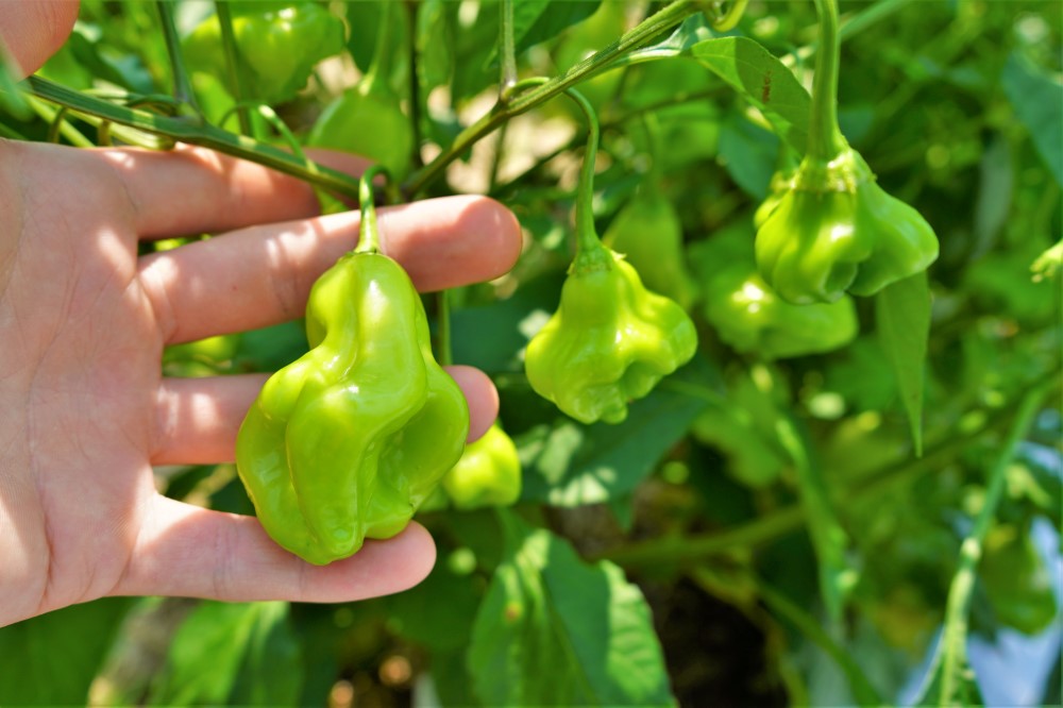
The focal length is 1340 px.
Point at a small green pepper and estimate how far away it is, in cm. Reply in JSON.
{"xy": [606, 339], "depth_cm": 28.1}
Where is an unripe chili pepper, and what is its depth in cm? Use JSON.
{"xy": [354, 414], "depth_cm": 26.1}
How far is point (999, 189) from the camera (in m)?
0.404
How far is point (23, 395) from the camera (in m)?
0.293
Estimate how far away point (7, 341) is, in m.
0.291
